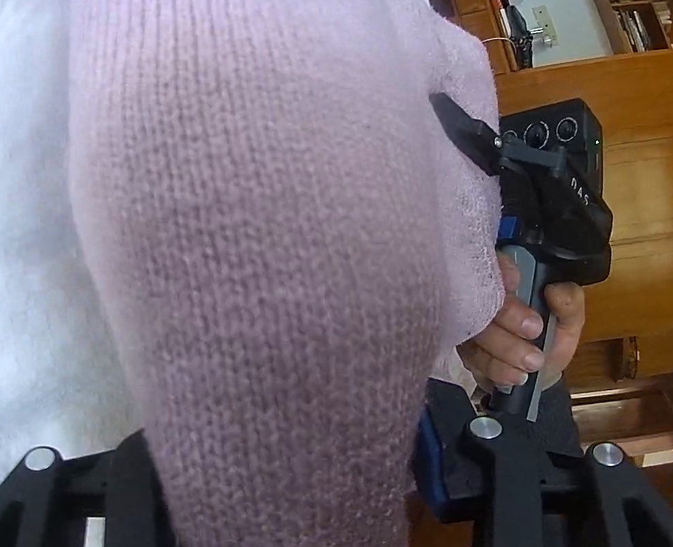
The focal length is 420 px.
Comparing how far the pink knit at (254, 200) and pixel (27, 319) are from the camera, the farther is pixel (27, 319).
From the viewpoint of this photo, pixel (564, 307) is 256 millimetres away.
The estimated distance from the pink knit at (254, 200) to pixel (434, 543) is 2417 millimetres.
